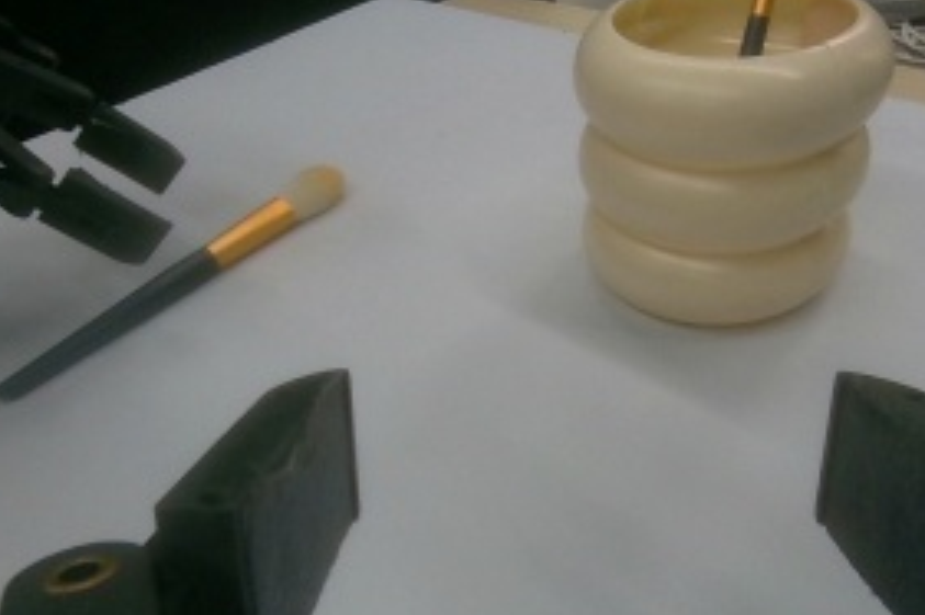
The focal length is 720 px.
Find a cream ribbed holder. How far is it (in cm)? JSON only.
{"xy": [729, 152], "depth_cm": 21.8}
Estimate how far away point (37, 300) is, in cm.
32.8
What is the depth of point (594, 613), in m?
0.195
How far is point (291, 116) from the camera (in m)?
0.449
